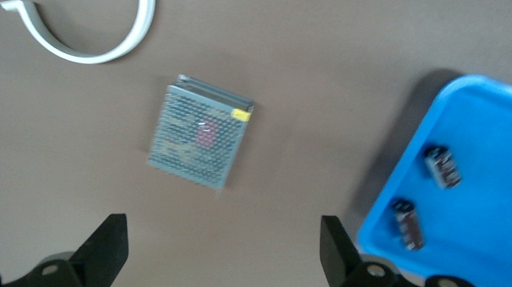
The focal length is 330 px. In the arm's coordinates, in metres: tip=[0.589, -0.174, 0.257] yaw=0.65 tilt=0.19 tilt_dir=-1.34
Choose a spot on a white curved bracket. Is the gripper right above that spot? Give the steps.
White curved bracket: at (26, 8)
Where the gripper would land: (249, 113)
Offset right in the picture ≈ -0.266 m
Offset up in the picture ≈ 0.124 m
Picture right, in the arm's axes = (cos(yaw), sin(yaw)) = (cos(0.65), sin(0.65)) = (0.796, 0.605)
Picture up, in the arm's axes = (-sin(yaw), cos(yaw)) = (-0.605, 0.796)
Move = offset right * picture right + offset up * picture up = -0.266 * (0.796, 0.605) + 0.124 * (-0.605, 0.796) = (-0.287, -0.062) m
Target = tip + move = (0.589, -0.174) + (-0.287, -0.062) = (0.302, -0.236) m
Length of the move = sqrt((-0.287)^2 + (-0.062)^2) = 0.294 m
Lined up (within 0.02 m)? 0.294 >= 0.02, so no
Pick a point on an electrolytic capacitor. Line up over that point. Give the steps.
Electrolytic capacitor: at (407, 221)
Where the gripper would land: (249, 113)
Offset right in the picture ≈ 0.198 m
Offset up in the picture ≈ -0.146 m
Picture right, in the arm's axes = (cos(yaw), sin(yaw)) = (cos(0.65), sin(0.65)) = (0.796, 0.605)
Picture up, in the arm's axes = (-sin(yaw), cos(yaw)) = (-0.605, 0.796)
Move = offset right * picture right + offset up * picture up = 0.198 * (0.796, 0.605) + (-0.146) * (-0.605, 0.796) = (0.246, 0.004) m
Target = tip + move = (0.589, -0.174) + (0.246, 0.004) = (0.835, -0.170) m
Length of the move = sqrt(0.246^2 + 0.004^2) = 0.246 m
Lined up to begin with (within 0.02 m)? 0.246 >= 0.02, so no
